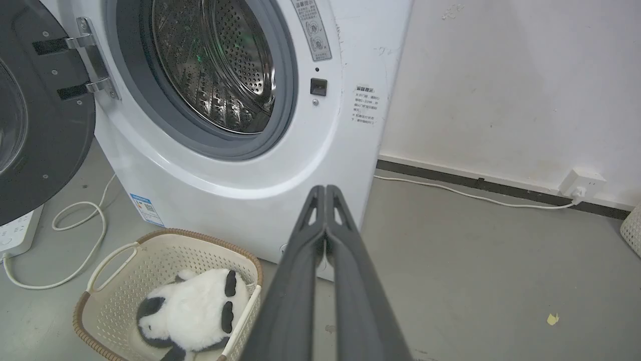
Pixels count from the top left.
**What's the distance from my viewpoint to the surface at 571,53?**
0.608 meters.

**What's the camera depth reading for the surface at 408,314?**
0.562 meters.

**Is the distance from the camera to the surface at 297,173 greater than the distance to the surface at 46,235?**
No.

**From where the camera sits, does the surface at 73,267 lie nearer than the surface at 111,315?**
No.

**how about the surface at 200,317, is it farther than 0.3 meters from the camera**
Yes.

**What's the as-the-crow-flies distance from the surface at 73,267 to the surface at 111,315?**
0.306 meters.

